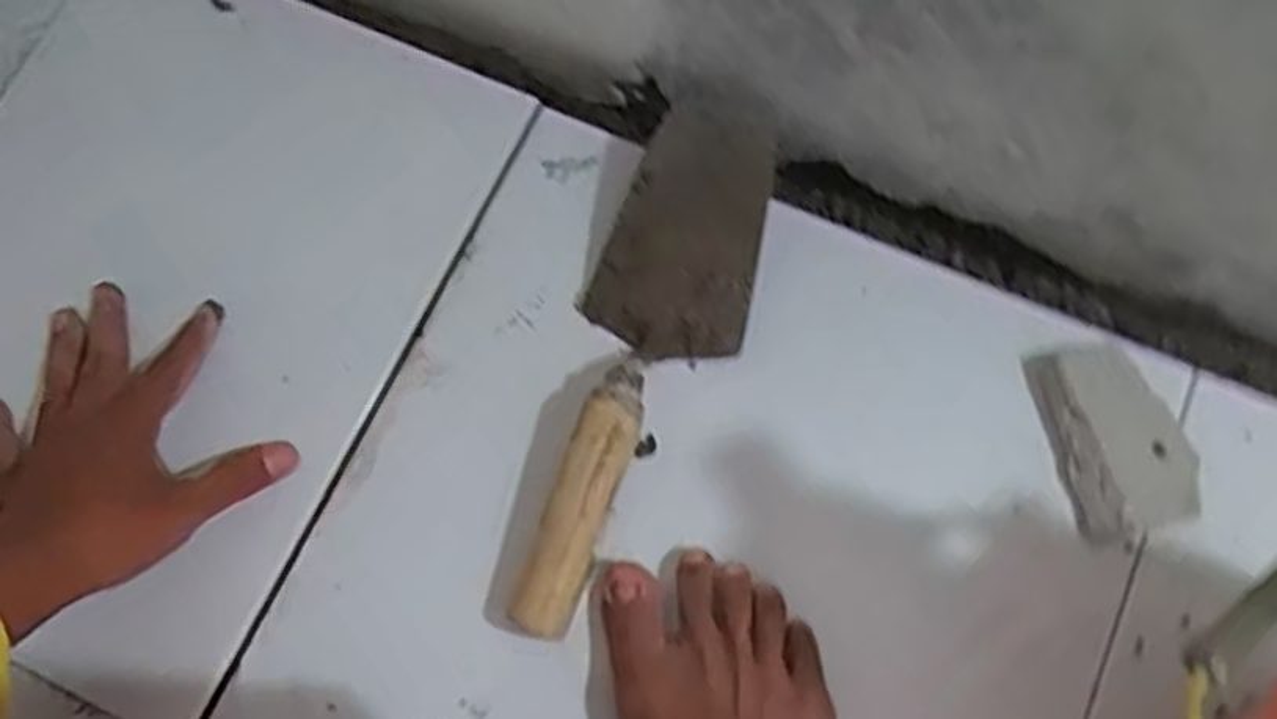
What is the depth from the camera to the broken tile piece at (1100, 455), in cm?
55.6
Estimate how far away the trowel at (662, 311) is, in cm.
55.5
